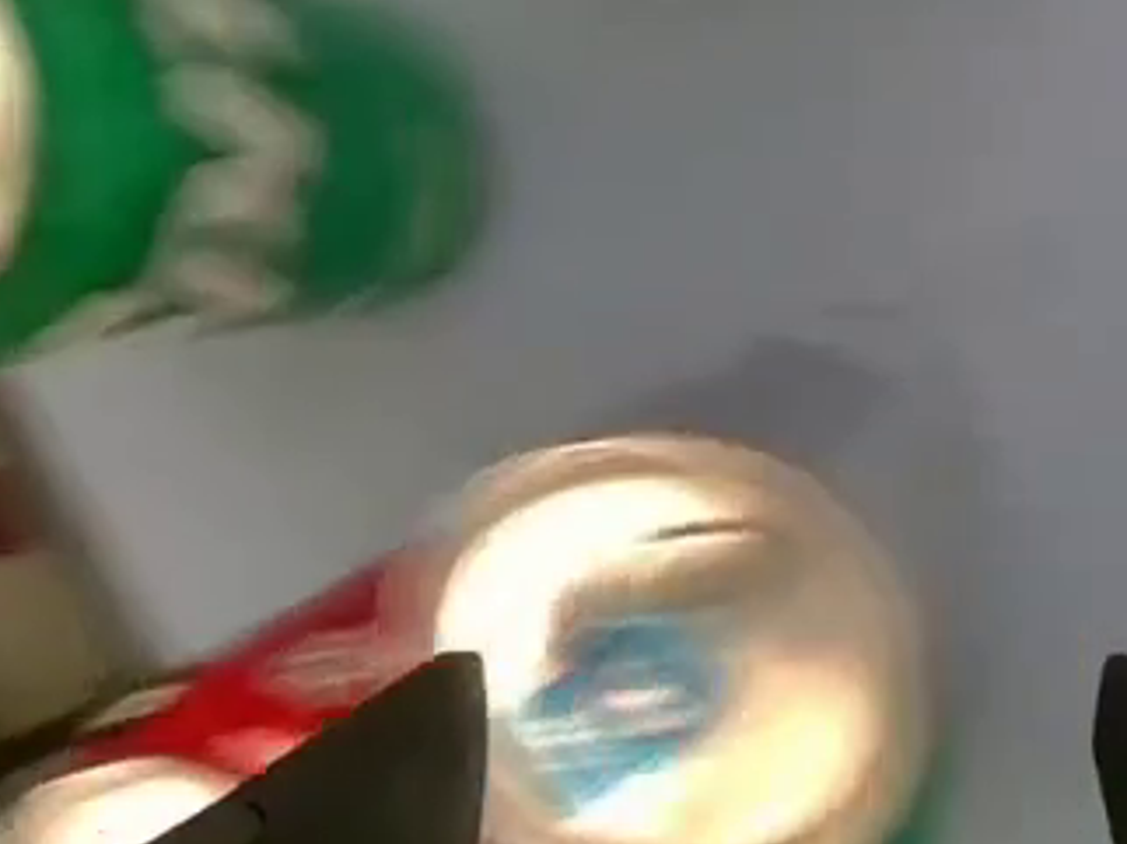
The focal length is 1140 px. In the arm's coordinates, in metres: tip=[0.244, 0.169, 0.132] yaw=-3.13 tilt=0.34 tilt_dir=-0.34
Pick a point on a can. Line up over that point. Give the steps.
Can: at (106, 807)
Spot straight below the gripper: (808, 702)
Gap right in the image ≈ -0.095 m
Gap up in the image ≈ -0.031 m
Image right, in the arm's axes = (cos(yaw), sin(yaw)) = (cos(-3.13), sin(-3.13)) = (-1.000, -0.012)
Image up, in the arm's axes = (-sin(yaw), cos(yaw)) = (0.012, -1.000)
Move = gap right × image right + gap up × image up = -0.095 × (-1.000, -0.012) + (-0.031) × (0.012, -1.000) = (0.095, 0.032) m
Target = tip + move = (0.244, 0.169) + (0.095, 0.032) = (0.339, 0.201) m
Length of the move = √(0.095² + 0.032²) = 0.100 m
Lined up before moving (within 0.02 m)? 0.100 ≥ 0.02, so no
